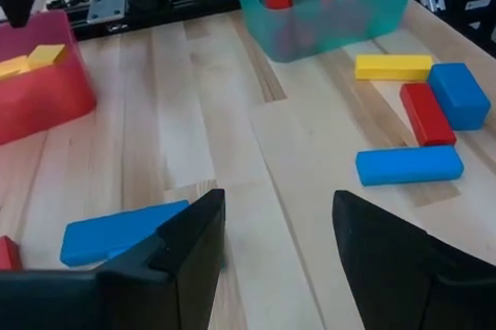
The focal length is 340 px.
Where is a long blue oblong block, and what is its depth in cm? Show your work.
Pixel: (401, 166)
Opposite edges: (357, 169), (462, 161)
Size in pixels = √((462 − 357)² + (169 − 161)²) = 105 px
Real size ≈ 7.8 cm
Depth = focal length × real size ÷ size in pixels = 340 × 7.8 ÷ 105 = 25.3 cm
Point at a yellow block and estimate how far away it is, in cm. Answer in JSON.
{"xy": [378, 67], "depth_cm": 34.4}
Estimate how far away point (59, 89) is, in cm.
32.1
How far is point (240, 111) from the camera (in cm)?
33.8
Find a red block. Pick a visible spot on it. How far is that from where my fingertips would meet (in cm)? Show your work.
Where the fingertips would meet: pixel (281, 204), depth ≈ 11.0 cm
Red block: pixel (433, 132), depth ≈ 27.7 cm
Ahead = object depth − fingertip depth = 27.7 − 11.0 = 16.7 cm
Right of the fingertips ≈ 14.1 cm
Down from the fingertips ≈ -2.9 cm
Straight-line distance = √(ahead² + right² + down²) = √(16.7² + 14.1² + (-2.9)²) = 22.0 cm
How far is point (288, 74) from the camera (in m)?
0.372
